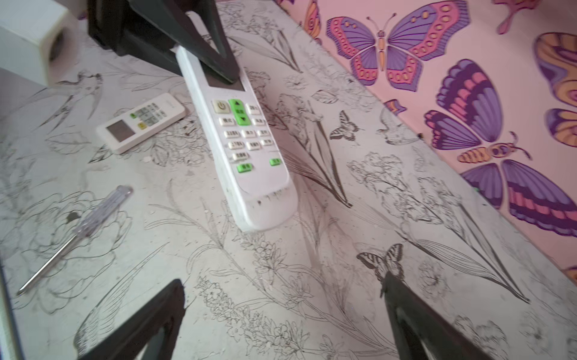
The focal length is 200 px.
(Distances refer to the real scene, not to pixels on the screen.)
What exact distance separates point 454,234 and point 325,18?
59.9 cm

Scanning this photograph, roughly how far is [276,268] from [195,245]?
12.0cm

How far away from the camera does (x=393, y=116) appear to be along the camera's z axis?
0.511m

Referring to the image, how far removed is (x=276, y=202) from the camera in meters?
0.150

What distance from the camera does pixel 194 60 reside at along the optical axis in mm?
154

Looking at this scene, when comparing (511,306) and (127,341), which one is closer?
(127,341)

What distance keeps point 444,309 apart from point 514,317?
0.425 ft

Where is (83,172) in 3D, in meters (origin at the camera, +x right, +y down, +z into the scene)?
(-0.299, -0.003, 0.304)

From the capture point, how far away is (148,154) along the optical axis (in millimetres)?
337

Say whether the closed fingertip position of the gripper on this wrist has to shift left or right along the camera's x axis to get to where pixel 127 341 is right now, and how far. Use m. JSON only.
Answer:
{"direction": "left", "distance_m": 0.047}

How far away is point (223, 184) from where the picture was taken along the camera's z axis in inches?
5.65

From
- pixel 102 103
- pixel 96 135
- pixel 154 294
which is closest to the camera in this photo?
pixel 154 294

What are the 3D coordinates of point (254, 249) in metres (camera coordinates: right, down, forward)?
(-0.043, 0.102, 0.300)

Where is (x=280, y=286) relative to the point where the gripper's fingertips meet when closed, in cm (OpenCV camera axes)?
(-0.3, 9.6, 19.0)

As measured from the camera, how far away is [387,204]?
38.4 centimetres

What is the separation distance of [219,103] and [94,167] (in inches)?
11.49

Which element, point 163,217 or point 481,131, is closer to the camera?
point 163,217

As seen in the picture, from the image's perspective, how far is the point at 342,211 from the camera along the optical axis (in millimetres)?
358

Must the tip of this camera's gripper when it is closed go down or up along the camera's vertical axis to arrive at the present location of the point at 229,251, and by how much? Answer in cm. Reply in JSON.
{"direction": "down", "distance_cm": 5.3}

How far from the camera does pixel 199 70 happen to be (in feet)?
0.504

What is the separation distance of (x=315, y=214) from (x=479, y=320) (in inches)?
11.63

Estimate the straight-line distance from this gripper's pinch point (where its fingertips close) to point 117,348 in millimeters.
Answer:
59

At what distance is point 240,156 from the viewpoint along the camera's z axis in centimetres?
14.3

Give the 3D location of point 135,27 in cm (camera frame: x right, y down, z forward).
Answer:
(-11.3, -10.6, 15.5)

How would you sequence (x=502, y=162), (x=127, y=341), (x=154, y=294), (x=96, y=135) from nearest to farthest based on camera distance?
(x=127, y=341), (x=154, y=294), (x=96, y=135), (x=502, y=162)

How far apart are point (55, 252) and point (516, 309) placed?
689mm

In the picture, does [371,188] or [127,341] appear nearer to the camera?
[127,341]
